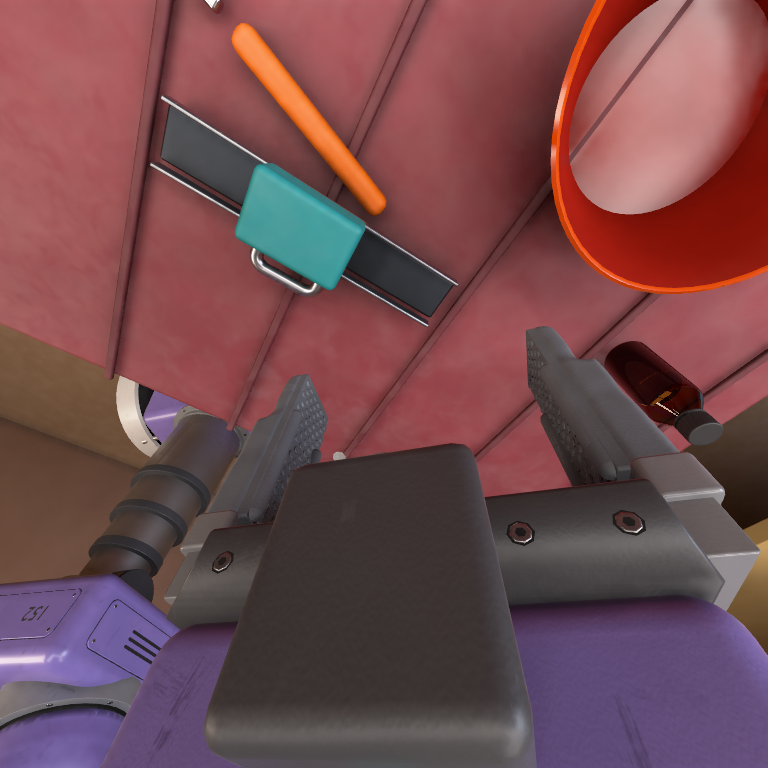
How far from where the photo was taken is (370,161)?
0.998 feet

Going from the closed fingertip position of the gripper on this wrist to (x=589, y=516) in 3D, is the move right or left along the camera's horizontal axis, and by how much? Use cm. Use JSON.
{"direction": "right", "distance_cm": 2.2}

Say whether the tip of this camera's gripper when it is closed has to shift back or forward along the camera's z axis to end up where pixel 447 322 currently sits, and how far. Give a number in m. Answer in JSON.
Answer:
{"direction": "forward", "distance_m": 0.218}

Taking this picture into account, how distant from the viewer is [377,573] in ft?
0.133

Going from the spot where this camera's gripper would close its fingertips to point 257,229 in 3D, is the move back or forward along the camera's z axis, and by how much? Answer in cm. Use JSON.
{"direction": "forward", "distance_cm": 11.4}

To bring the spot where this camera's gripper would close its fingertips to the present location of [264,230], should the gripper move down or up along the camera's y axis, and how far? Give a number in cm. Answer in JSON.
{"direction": "up", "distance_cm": 11.8}

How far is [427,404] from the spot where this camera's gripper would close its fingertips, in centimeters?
29.6

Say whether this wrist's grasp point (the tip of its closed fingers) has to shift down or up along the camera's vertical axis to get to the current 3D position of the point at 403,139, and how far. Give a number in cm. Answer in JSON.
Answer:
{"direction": "up", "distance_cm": 20.5}

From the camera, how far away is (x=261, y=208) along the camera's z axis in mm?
263

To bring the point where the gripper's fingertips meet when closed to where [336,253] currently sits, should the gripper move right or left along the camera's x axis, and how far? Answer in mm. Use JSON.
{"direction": "left", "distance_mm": 53}

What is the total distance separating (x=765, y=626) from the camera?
3.896 ft

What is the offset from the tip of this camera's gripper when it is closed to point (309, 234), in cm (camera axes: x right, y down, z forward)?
(-7.3, -11.5, 11.4)

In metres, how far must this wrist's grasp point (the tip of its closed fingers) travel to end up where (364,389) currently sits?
0.286

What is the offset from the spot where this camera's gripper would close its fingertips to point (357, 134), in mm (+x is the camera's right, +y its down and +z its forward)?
(-37, -204, 130)

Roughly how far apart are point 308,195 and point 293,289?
0.088 m

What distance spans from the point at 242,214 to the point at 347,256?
0.279 feet

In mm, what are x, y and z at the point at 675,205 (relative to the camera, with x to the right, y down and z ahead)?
(253, -155, 301)

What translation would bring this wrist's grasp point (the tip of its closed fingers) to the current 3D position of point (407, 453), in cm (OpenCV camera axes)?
(-1.1, 1.4, -10.2)

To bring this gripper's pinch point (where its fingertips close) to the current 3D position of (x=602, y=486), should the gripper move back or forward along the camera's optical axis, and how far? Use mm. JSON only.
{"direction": "back", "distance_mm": 92}

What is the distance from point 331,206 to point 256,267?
9.4 cm
